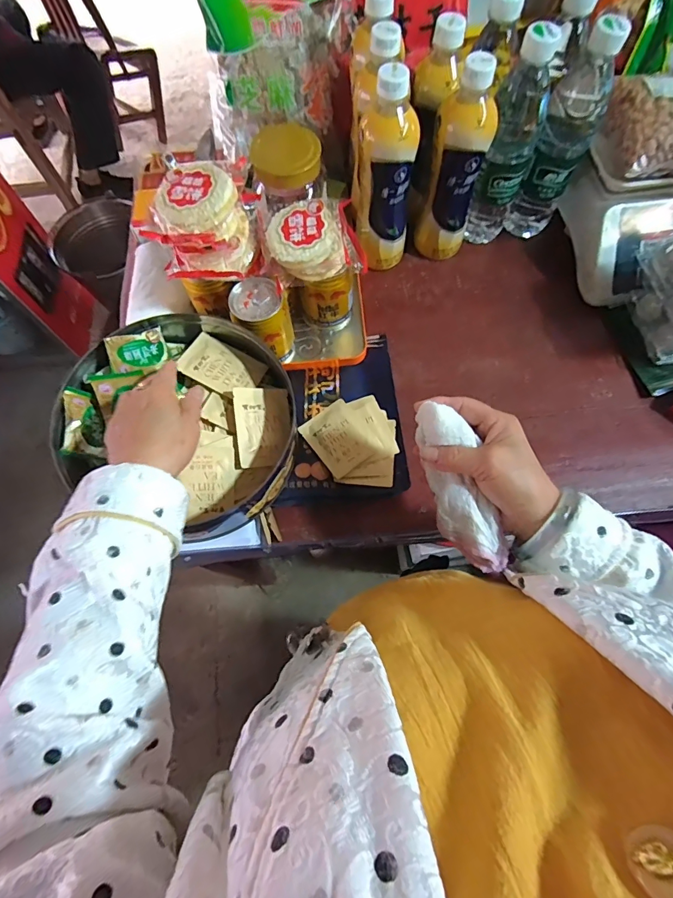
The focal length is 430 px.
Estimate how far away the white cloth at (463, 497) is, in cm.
34.1
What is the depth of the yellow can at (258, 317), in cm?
48.8
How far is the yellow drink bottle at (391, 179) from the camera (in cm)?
47.9
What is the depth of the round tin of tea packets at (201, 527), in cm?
44.1
